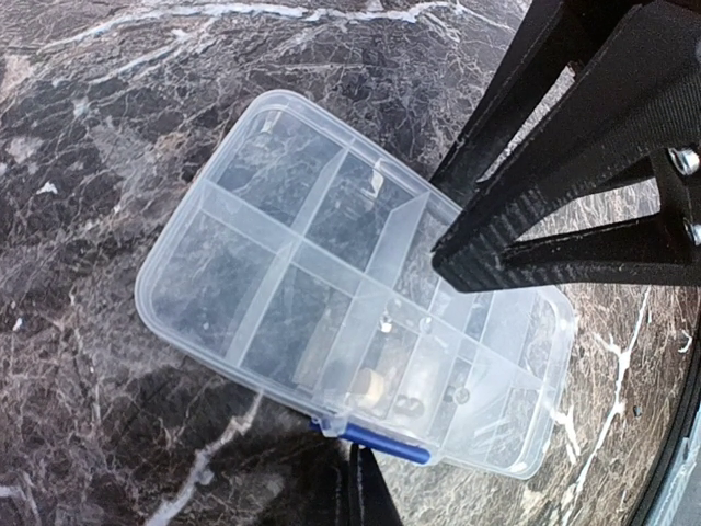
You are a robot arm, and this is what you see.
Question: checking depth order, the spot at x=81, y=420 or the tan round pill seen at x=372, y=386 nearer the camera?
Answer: Of the two, the spot at x=81, y=420 and the tan round pill seen at x=372, y=386, the one nearest the camera is the spot at x=81, y=420.

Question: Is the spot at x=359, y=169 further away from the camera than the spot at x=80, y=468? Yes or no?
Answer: yes

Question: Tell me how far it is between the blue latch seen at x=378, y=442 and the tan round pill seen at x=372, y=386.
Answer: Taking depth into account, the blue latch seen at x=378, y=442 and the tan round pill seen at x=372, y=386 are 0.8 inches apart.

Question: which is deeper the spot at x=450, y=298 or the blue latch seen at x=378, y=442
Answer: For the spot at x=450, y=298 versus the blue latch seen at x=378, y=442, the deeper object is the spot at x=450, y=298.

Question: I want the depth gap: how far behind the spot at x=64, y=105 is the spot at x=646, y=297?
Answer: Depth-wise, the spot at x=646, y=297 exceeds the spot at x=64, y=105 by 4.6 inches.

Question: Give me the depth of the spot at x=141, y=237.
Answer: The z-distance from the camera to the spot at x=141, y=237 is 3.4 inches.

